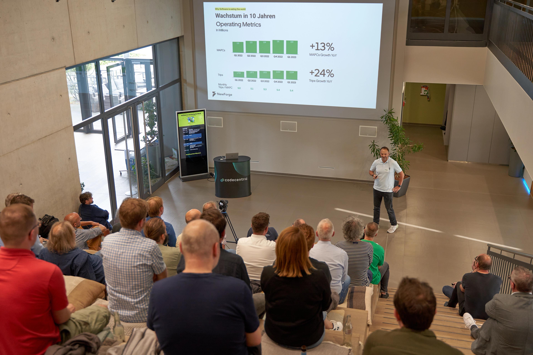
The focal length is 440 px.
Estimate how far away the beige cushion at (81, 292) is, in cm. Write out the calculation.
Opposite edges: (66, 292), (105, 292)
True span ≈ 29.7 cm
Span in pixels = 105 - 66 = 39 px
Depth = focal length · true span / span in pixels = 440 · 29.7 / 39 = 335.1 cm
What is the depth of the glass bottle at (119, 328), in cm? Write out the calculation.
Opposite edges: (116, 311), (119, 341)
True span ≈ 19.8 cm
Span in pixels = √((119 - 116)² + (341 - 311)²) = 30 px
Depth = focal length · true span / span in pixels = 440 · 19.8 / 30 = 290.4 cm
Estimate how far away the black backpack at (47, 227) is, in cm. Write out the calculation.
Opposite edges: (53, 215), (39, 235)
True span ≈ 28.8 cm
Span in pixels = √((53 - 39)² + (235 - 215)²) = 24 px
Depth = focal length · true span / span in pixels = 440 · 28.8 / 24 = 528.0 cm
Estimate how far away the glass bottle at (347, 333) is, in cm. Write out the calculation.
Opposite edges: (348, 314), (346, 346)
True span ≈ 22.5 cm
Span in pixels = √((348 - 346)² + (346 - 314)²) = 32 px
Depth = focal length · true span / span in pixels = 440 · 22.5 / 32 = 309.4 cm
